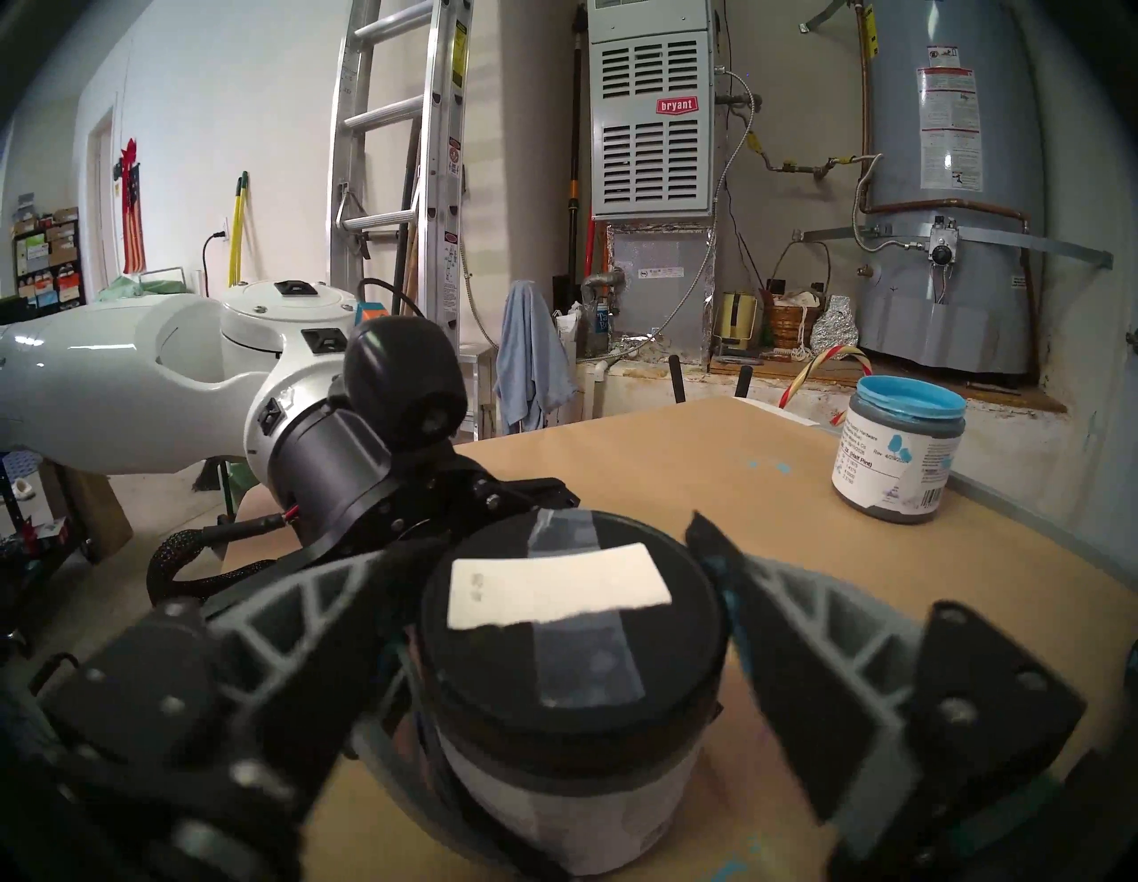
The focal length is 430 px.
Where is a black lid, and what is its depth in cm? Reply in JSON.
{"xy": [480, 672], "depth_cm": 6.9}
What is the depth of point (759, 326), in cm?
146.8
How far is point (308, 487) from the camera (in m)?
0.152
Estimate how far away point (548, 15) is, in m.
1.352
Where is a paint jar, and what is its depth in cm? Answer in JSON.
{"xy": [903, 430], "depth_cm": 23.1}
